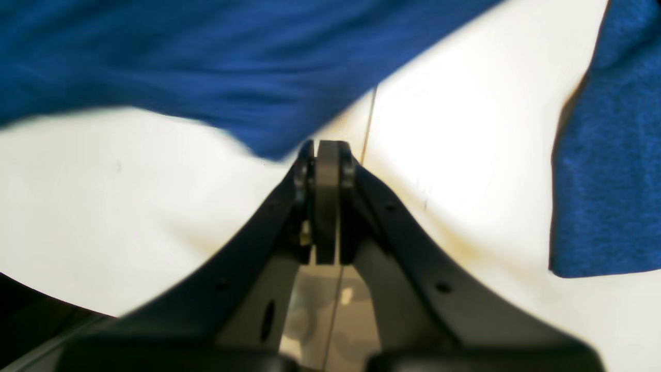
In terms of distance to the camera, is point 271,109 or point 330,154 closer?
point 330,154

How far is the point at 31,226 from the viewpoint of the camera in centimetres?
18.0

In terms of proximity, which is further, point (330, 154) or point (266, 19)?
point (266, 19)

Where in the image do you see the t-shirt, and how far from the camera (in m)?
(232, 62), 0.148 m

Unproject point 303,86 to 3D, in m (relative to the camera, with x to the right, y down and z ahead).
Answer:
(-0.014, -0.052, 0.149)

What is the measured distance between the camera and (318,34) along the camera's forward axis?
14.1cm

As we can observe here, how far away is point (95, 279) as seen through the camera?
0.595 feet

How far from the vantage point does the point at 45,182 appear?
0.174 metres

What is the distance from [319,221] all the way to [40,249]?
21.1 centimetres

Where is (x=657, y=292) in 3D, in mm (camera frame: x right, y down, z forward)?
(168, 55, 142)

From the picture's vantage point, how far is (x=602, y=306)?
14.8cm

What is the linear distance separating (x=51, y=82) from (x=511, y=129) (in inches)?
10.03

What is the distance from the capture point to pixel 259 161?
6.12 inches

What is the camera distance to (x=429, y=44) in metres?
0.137

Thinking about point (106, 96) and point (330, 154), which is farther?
point (106, 96)

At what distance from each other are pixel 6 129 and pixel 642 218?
0.358 metres

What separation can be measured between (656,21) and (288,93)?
0.170 metres

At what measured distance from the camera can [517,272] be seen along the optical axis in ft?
0.499
